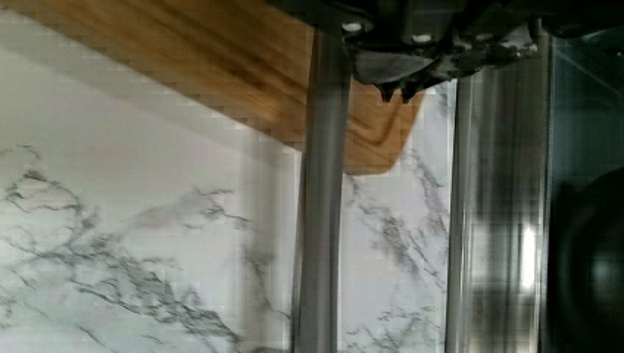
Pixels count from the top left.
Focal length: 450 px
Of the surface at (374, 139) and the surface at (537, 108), the surface at (537, 108) is higher.
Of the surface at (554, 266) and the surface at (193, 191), the surface at (193, 191) is lower.
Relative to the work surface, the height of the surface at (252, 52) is 19 mm.
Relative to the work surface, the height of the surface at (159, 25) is 19 mm.
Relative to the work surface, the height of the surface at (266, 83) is 19 mm.
